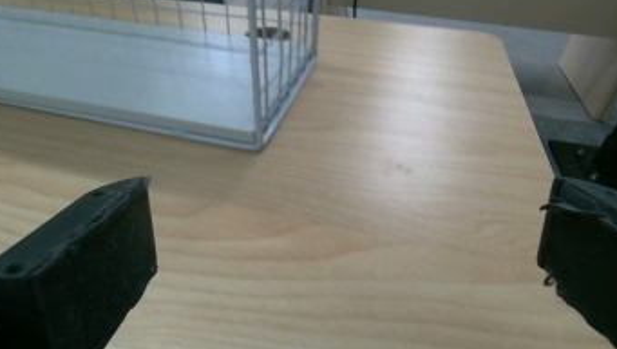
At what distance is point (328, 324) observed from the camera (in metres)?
0.170

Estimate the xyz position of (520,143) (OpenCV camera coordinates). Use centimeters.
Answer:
(14.9, -2.2, 27.4)

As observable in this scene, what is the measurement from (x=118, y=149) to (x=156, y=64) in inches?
3.84

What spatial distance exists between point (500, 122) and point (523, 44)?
7.864 feet

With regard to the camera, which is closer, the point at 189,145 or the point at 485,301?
the point at 485,301

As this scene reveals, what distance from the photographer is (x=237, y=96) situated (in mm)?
286

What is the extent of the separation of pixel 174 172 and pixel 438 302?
0.546ft

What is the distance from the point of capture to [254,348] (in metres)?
0.161

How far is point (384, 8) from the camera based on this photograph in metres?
1.542

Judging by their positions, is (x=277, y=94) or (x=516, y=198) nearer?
(x=516, y=198)

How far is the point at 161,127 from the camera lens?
27.2cm

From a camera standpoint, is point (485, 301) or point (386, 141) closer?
point (485, 301)

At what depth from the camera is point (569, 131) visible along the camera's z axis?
1590mm

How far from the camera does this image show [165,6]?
1.619ft

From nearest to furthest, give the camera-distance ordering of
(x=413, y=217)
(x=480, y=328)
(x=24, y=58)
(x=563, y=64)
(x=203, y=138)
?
(x=480, y=328), (x=413, y=217), (x=203, y=138), (x=24, y=58), (x=563, y=64)

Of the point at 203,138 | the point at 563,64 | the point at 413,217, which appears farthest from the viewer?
the point at 563,64

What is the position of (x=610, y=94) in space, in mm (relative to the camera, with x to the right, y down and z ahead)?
(1251, -330, 1595)

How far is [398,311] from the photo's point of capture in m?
0.175

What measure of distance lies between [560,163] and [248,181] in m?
1.481

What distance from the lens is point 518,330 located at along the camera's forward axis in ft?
0.553

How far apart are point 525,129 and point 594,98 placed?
1.808m

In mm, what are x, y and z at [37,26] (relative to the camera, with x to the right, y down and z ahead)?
(-268, -147, 384)

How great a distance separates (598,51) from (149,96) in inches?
81.41
